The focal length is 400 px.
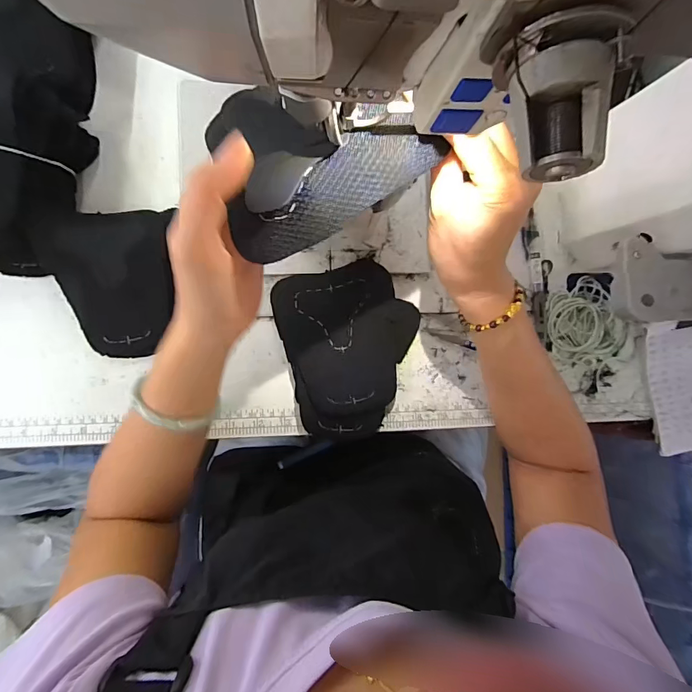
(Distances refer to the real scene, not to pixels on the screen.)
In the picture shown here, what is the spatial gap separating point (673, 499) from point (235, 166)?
0.73 m

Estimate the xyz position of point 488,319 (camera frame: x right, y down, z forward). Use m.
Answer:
(0.101, -0.019, 0.285)

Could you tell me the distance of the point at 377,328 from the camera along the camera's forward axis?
0.38m

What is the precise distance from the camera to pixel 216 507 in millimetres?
519

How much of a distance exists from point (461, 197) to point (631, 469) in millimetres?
600

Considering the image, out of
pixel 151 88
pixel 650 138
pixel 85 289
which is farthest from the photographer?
pixel 151 88

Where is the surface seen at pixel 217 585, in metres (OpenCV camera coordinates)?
(-0.078, 0.146, 0.244)

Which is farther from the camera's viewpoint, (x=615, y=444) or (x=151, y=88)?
(x=615, y=444)

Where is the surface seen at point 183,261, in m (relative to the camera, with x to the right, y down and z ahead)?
(-0.085, -0.044, 0.209)

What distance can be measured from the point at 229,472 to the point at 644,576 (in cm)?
61.2

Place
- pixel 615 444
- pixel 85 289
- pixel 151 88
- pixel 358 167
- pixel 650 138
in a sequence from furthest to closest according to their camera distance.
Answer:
pixel 615 444 > pixel 151 88 > pixel 85 289 > pixel 650 138 > pixel 358 167

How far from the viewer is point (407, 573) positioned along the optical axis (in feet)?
0.83

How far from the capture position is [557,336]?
16.39 inches

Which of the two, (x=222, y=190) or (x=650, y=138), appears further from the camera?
(x=650, y=138)

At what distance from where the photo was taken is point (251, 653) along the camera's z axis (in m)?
0.20

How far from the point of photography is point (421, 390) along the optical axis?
1.320 feet

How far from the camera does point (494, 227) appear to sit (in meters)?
0.23

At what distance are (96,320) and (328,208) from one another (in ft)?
0.92

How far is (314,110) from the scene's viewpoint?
0.19m

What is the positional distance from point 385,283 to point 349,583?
0.25 metres

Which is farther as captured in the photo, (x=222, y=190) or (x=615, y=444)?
(x=615, y=444)

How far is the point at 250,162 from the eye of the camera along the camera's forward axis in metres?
0.20

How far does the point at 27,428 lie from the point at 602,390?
1.824 ft
